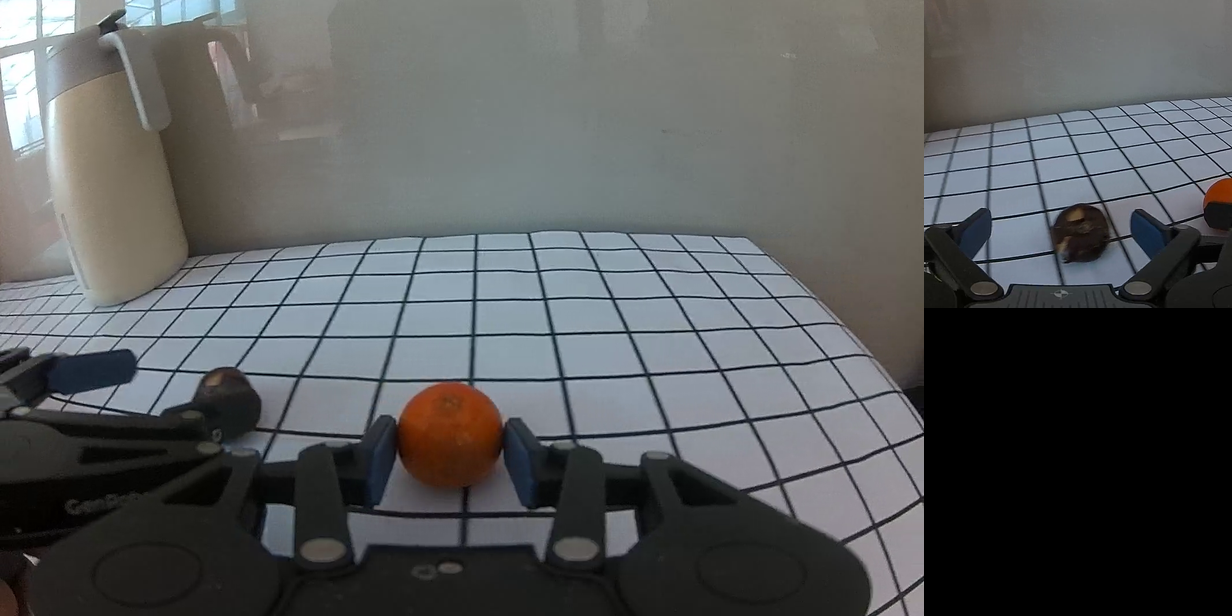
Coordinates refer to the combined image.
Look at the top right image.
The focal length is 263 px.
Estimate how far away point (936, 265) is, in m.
0.075
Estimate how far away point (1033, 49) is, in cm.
33.9
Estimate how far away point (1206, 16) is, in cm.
35.6
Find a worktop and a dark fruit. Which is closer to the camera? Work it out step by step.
Worktop: at (1097, 149), depth ~ 28.7 cm
Dark fruit: at (1082, 233), depth ~ 15.5 cm
Compare the depths: 15.5 < 28.7
Answer: dark fruit
